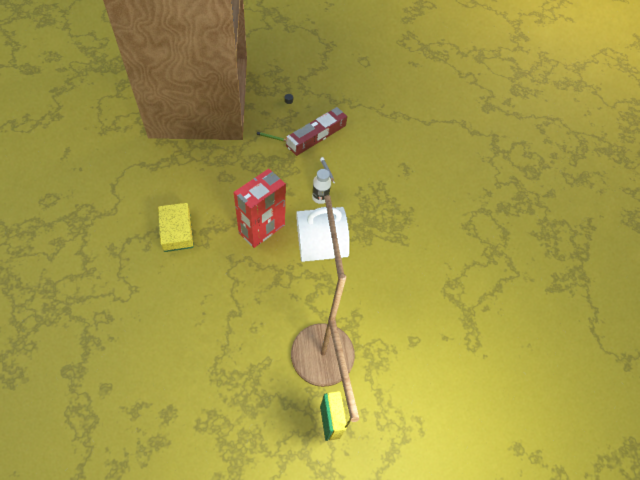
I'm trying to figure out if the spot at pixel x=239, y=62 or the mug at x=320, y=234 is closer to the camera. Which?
The mug at x=320, y=234
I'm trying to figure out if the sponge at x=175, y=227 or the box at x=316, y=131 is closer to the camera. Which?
The sponge
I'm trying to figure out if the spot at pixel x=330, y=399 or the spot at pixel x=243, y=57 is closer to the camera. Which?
The spot at pixel x=330, y=399
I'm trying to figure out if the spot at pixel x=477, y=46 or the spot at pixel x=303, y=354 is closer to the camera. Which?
The spot at pixel x=303, y=354
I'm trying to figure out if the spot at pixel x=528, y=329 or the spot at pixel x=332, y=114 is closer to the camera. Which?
The spot at pixel x=528, y=329
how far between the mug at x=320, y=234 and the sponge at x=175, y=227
0.44 m
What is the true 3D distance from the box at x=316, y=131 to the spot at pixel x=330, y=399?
0.74 m
